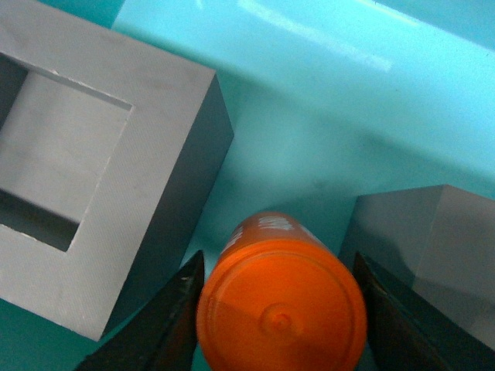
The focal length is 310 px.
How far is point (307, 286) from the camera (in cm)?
7.7
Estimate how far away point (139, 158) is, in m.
0.093
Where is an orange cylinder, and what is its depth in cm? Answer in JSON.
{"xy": [280, 305], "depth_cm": 7.7}
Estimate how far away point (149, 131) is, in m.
0.094
